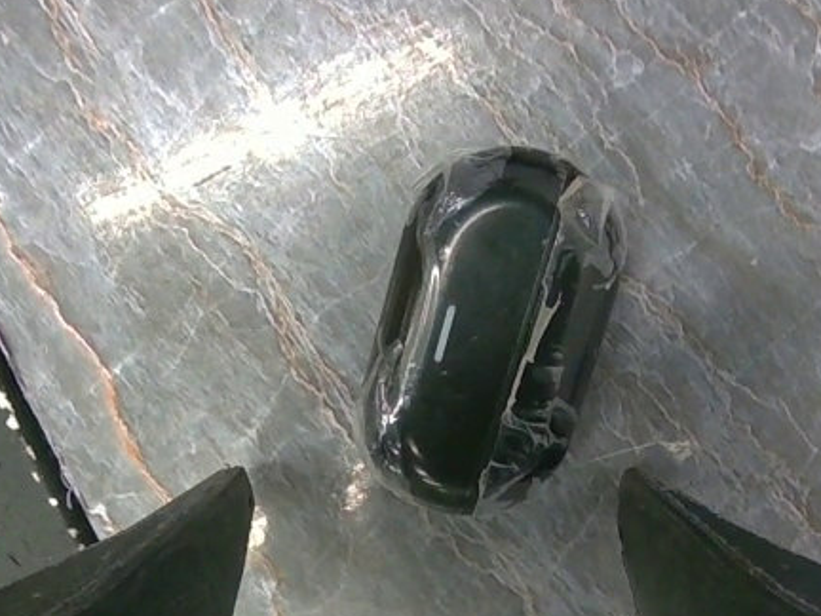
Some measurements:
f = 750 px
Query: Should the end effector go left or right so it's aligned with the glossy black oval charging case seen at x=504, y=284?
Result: right
